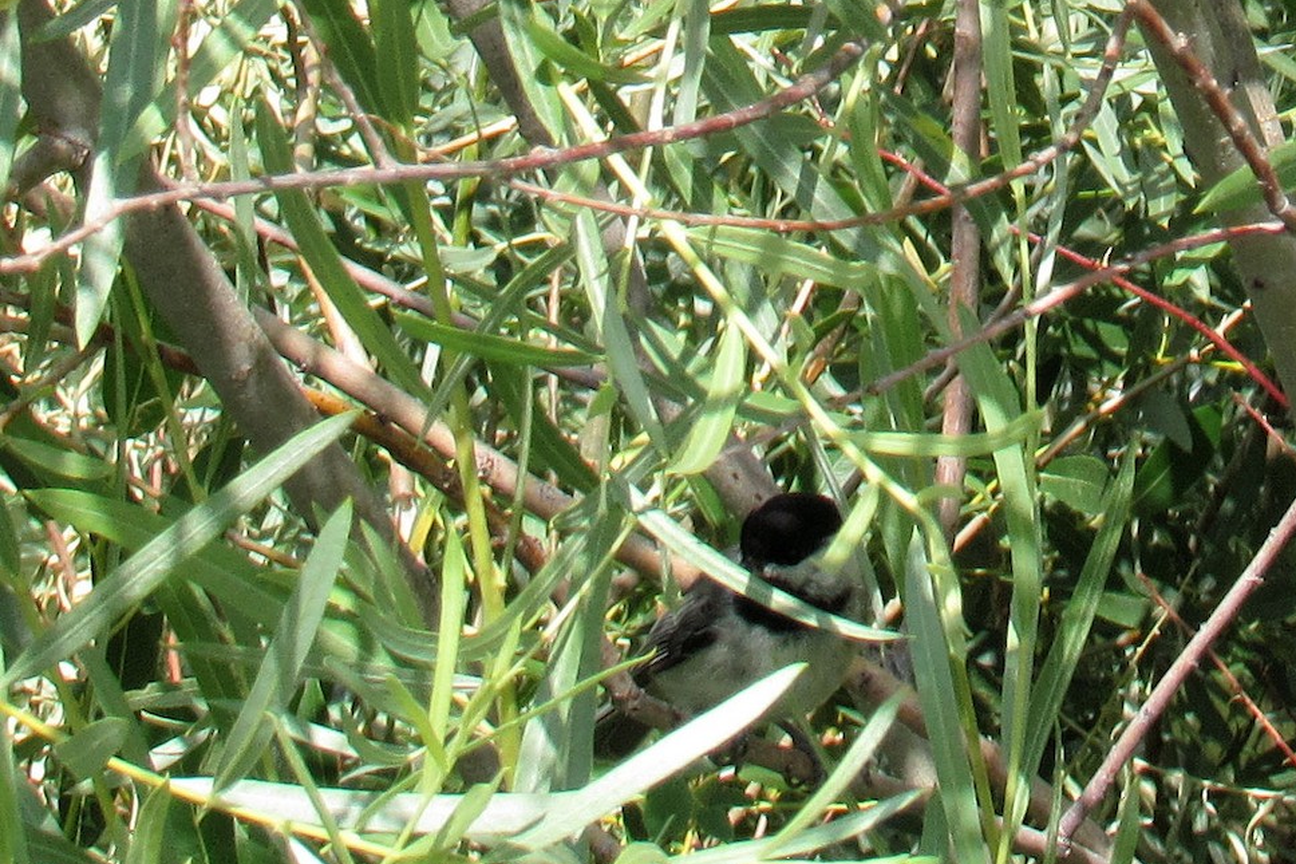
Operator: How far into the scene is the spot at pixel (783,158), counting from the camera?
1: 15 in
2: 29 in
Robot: 1
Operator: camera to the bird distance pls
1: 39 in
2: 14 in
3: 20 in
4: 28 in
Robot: 4
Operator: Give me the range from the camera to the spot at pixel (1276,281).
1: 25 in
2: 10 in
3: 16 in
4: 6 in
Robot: 3
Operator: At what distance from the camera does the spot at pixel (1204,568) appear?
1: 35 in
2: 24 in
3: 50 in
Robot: 2
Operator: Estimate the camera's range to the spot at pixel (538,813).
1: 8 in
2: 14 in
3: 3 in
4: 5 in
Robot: 2
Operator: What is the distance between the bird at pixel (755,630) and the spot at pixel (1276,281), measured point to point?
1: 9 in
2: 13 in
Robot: 2
